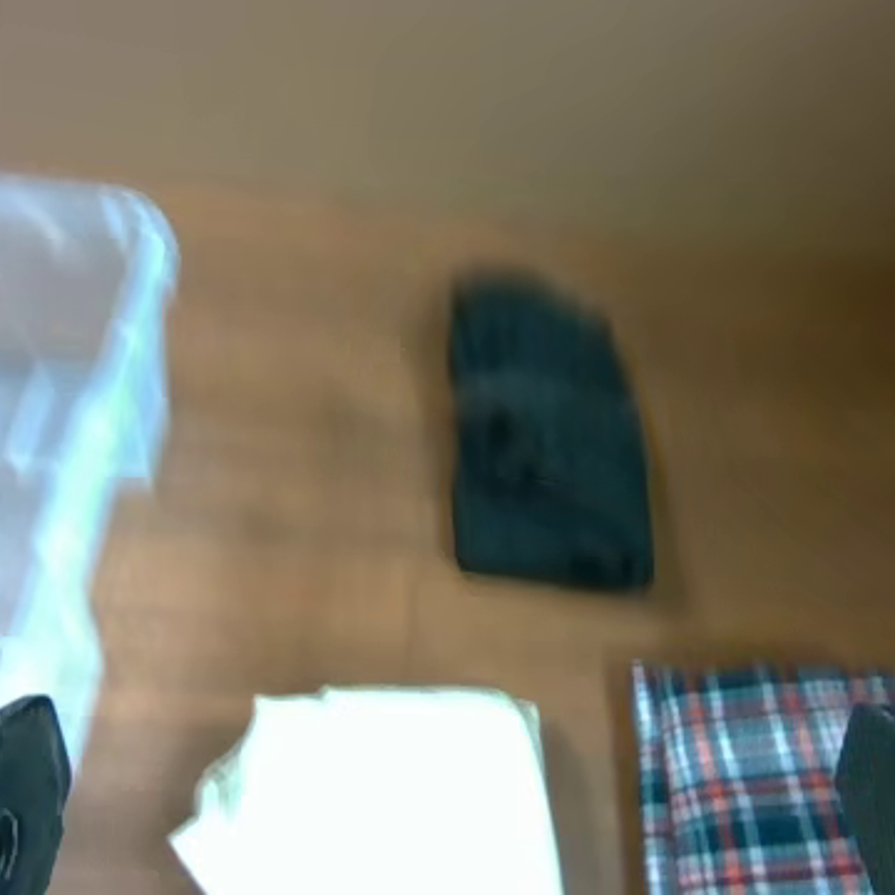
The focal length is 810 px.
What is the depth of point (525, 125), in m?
0.554
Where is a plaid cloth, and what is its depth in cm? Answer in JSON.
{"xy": [737, 729], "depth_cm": 39.9}
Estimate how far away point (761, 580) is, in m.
0.500
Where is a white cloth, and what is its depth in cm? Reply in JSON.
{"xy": [371, 794], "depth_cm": 33.3}
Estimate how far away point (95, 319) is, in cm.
46.0
